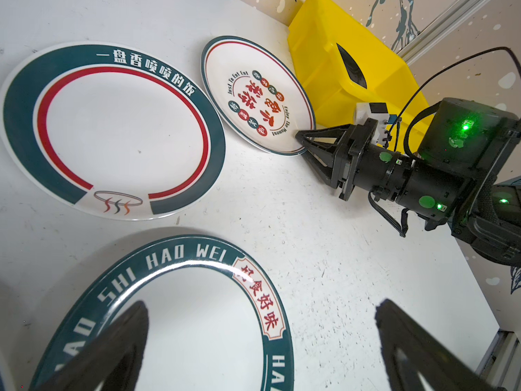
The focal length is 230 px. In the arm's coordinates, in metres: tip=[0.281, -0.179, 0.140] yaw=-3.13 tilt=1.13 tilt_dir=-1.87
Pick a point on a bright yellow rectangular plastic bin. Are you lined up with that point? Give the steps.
Bright yellow rectangular plastic bin: at (322, 26)
Spot straight below the gripper: (169, 327)
Error right in the image ≈ 0.143 m
Error up in the image ≈ 0.407 m
Image right, in the arm's axes = (cos(yaw), sin(yaw)) = (cos(-3.13), sin(-3.13)) = (-1.000, -0.012)
Image up, in the arm's axes = (-sin(yaw), cos(yaw)) = (0.012, -1.000)
Move = error right · image right + error up · image up = 0.143 · (-1.000, -0.012) + 0.407 · (0.012, -1.000) = (-0.138, -0.409) m
Goal = tip + move = (0.281, -0.179) + (-0.138, -0.409) = (0.143, -0.588) m
Distance to move = √((-0.138)² + (-0.409)²) = 0.432 m
Lined up (within 0.02 m)? 0.432 ≥ 0.02, so no
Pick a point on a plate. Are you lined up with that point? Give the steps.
Plate: at (111, 131)
Spot straight below the gripper: (169, 327)
Error right in the image ≈ -0.085 m
Error up in the image ≈ 0.146 m
Image right, in the arm's axes = (cos(yaw), sin(yaw)) = (cos(-3.13), sin(-3.13)) = (-1.000, -0.012)
Image up, in the arm's axes = (-sin(yaw), cos(yaw)) = (0.012, -1.000)
Move = error right · image right + error up · image up = -0.085 · (-1.000, -0.012) + 0.146 · (0.012, -1.000) = (0.087, -0.145) m
Goal = tip + move = (0.281, -0.179) + (0.087, -0.145) = (0.368, -0.324) m
Distance to move = √(0.087² + (-0.145)²) = 0.169 m
Lined up (within 0.02 m)? 0.169 ≥ 0.02, so no
